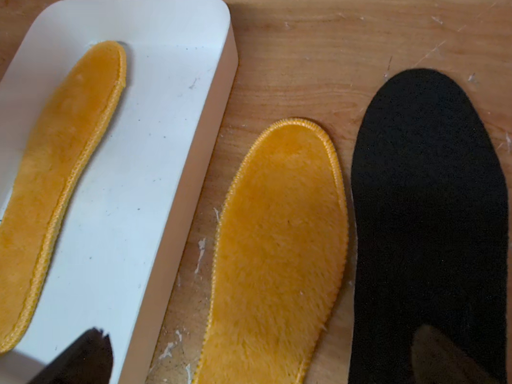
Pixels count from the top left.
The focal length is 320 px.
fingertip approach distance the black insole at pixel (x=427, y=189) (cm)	9.9
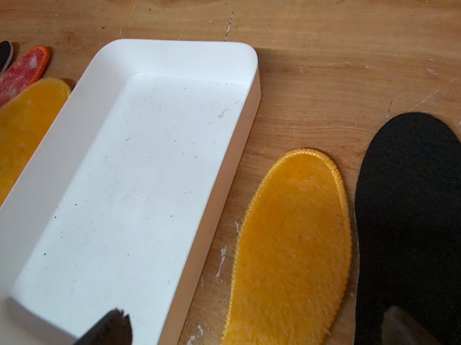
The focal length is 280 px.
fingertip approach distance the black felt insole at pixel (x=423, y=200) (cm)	10.0
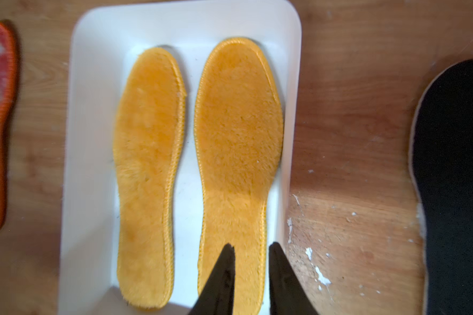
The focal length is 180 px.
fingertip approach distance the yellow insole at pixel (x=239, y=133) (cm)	8.2
